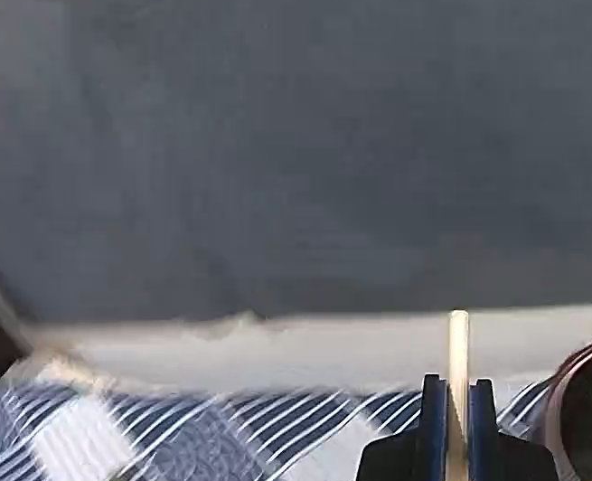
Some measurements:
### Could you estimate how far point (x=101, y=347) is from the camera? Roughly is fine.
49 cm

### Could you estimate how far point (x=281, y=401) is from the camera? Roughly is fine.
40 cm

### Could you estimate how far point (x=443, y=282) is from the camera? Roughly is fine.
40 cm

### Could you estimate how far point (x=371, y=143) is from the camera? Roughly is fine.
32 cm

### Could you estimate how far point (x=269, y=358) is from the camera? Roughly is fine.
47 cm

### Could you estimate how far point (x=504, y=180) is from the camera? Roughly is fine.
33 cm

